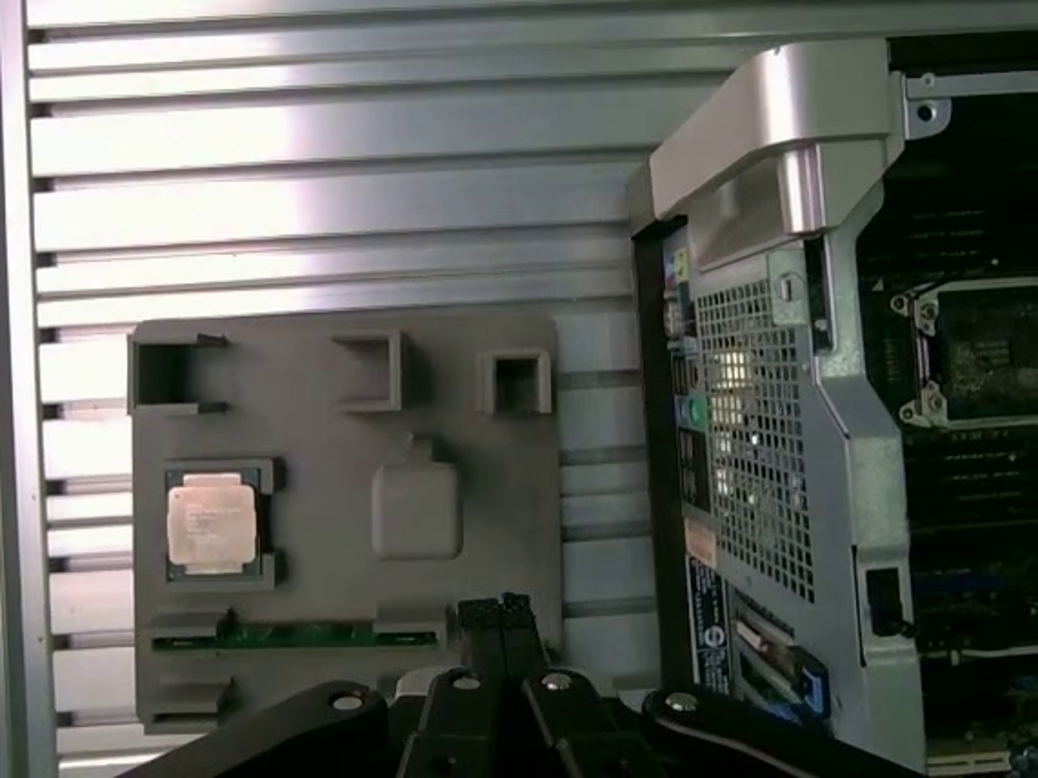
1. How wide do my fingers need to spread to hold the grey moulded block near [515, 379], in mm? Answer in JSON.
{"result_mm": 34}
